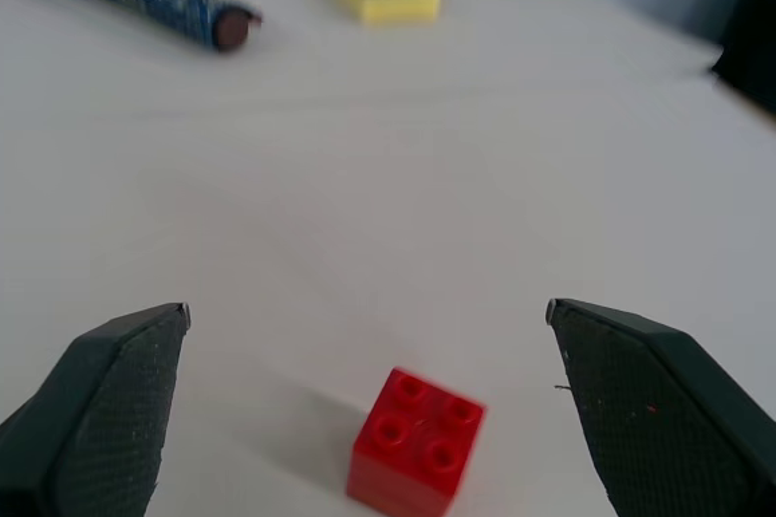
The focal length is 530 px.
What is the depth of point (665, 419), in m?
0.07
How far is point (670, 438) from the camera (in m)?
0.07
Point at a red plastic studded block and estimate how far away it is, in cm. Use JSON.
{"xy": [417, 449], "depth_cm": 15.0}
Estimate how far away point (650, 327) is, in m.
0.08
